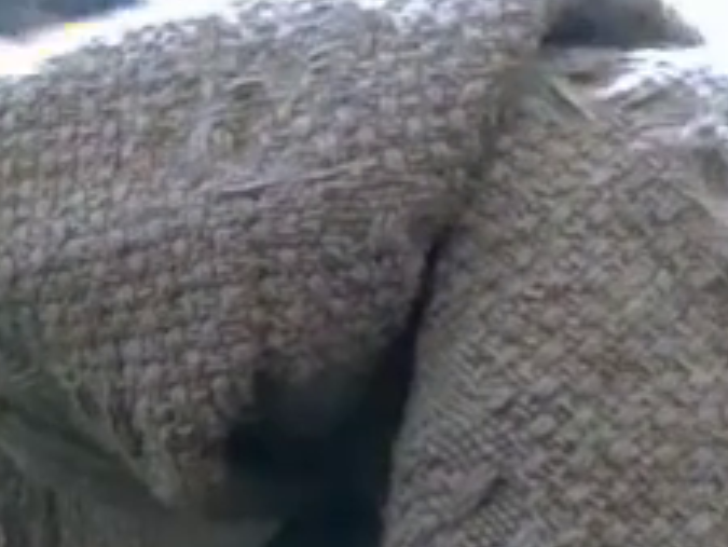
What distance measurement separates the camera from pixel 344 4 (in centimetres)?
9.6

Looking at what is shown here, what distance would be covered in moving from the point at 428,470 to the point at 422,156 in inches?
1.03

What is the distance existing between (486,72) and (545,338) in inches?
0.93

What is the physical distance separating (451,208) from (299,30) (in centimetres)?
2.2

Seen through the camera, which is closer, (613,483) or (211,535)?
(613,483)

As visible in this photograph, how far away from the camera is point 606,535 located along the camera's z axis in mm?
78

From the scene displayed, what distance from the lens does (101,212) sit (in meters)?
0.092

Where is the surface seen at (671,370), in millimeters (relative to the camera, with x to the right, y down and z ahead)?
(24, 8, 84)

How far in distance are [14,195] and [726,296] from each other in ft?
0.203

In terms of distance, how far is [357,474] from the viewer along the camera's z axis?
0.331 ft

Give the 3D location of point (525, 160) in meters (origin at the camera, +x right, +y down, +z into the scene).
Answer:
(0.014, -0.010, 0.092)

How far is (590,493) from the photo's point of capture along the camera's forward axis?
0.261 feet

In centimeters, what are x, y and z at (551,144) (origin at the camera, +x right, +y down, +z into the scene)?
(1.6, -1.1, 9.2)

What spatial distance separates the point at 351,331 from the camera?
9.0 centimetres

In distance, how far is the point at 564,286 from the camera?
0.086m

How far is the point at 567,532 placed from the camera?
78 millimetres

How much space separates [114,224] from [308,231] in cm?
1.7

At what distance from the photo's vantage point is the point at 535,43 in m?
0.096
